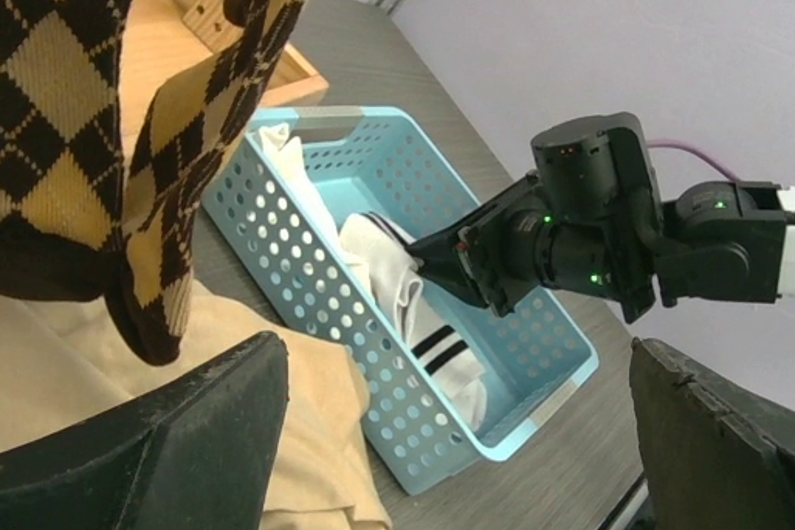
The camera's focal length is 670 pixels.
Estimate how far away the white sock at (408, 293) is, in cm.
54.9
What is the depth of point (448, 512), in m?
0.474
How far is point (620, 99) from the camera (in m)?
0.844
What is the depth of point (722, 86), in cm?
78.1
